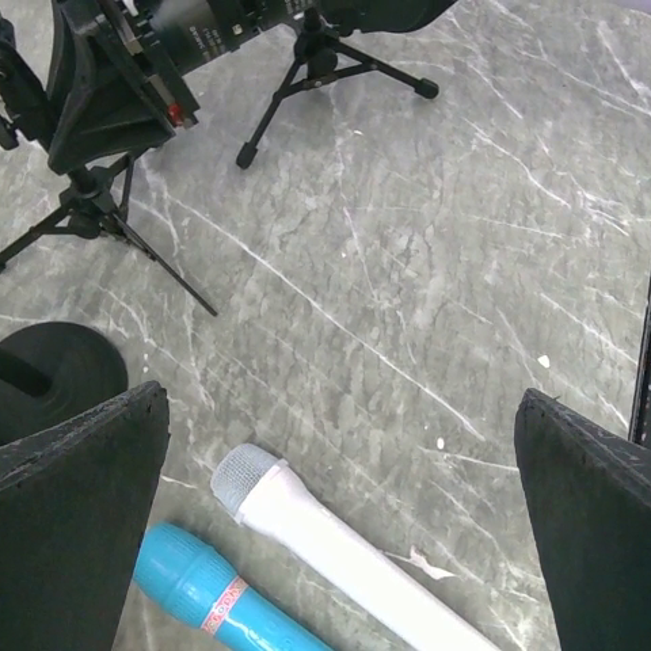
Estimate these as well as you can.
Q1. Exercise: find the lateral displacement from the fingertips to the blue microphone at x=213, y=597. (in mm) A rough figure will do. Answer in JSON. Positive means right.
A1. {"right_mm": -85}

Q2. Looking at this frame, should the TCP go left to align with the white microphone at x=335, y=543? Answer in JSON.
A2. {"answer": true}

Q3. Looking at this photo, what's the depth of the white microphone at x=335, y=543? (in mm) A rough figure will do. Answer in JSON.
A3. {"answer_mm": 370}

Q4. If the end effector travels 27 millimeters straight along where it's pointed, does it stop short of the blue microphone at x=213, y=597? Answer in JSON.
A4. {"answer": false}

